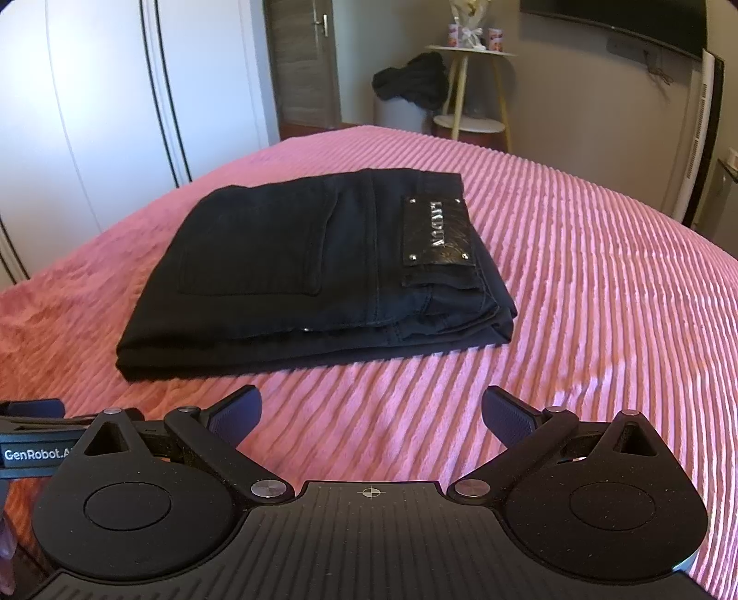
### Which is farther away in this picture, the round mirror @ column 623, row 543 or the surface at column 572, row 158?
The camera can't see the round mirror from here.

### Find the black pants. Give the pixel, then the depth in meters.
column 314, row 263, 0.3 m

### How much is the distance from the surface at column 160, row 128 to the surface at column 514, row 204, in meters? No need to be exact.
approximately 1.3 m

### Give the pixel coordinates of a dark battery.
I can't answer that: there isn't a dark battery in the photo.

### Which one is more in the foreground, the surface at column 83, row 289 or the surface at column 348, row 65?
the surface at column 83, row 289

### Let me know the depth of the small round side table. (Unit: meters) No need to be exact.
approximately 1.4 m

